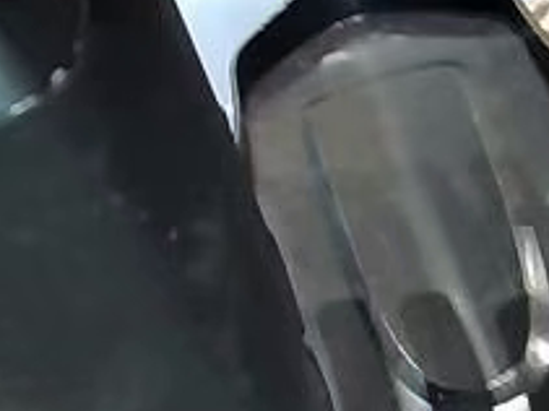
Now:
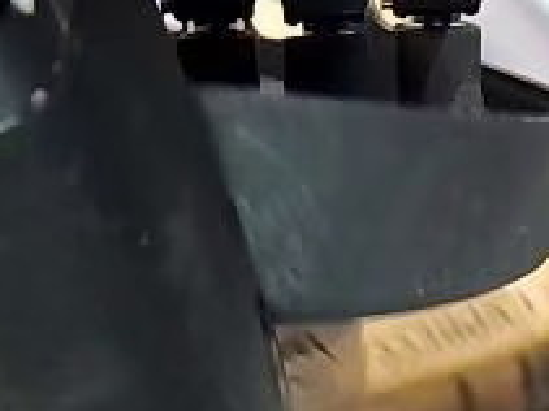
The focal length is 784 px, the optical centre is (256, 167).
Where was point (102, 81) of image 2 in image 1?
on the gripper
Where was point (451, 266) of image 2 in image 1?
moved
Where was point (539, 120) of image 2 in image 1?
moved
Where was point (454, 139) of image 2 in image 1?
moved
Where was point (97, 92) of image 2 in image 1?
on the gripper
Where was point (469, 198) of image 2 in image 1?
moved
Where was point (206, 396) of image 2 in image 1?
on the gripper
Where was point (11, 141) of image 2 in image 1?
on the gripper
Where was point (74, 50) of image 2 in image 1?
on the gripper
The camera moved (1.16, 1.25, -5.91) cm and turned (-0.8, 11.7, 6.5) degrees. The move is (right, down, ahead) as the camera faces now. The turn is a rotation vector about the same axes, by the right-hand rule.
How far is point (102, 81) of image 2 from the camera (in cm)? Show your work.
Match in image 1: it moves with the camera, so can't triangulate
Depth ≈ 6.5 cm
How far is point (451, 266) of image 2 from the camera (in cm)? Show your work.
Match in image 1: it moved, so can't triangulate
Depth ≈ 9.4 cm
